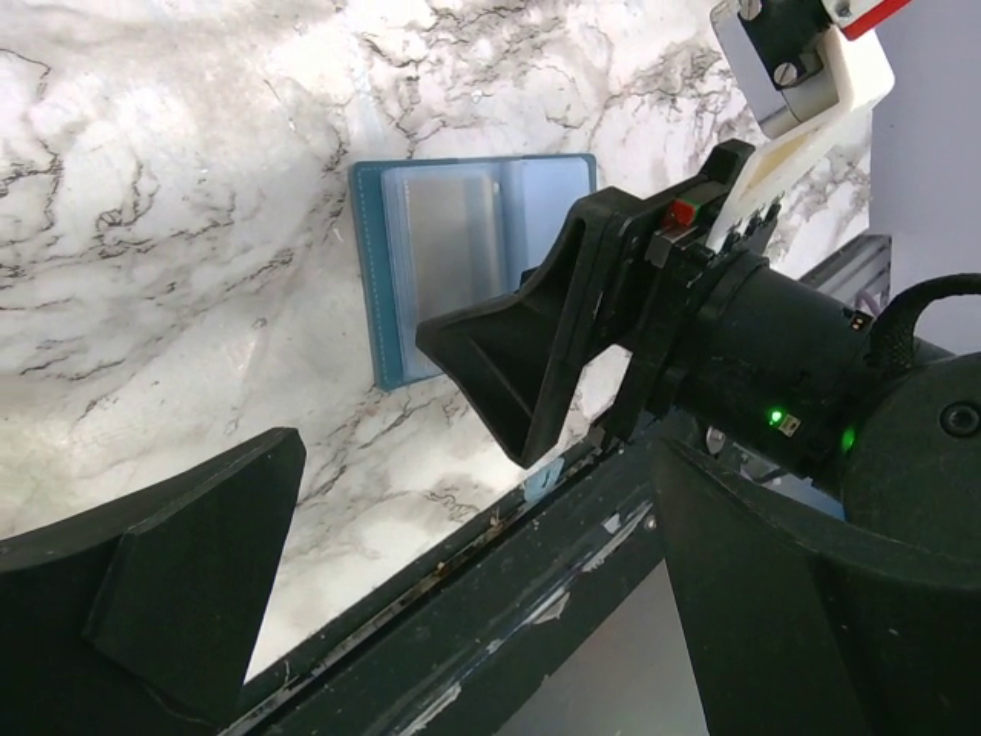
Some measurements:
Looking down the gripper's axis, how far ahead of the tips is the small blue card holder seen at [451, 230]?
6.1 inches

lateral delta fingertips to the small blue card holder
left by 0.6 inches

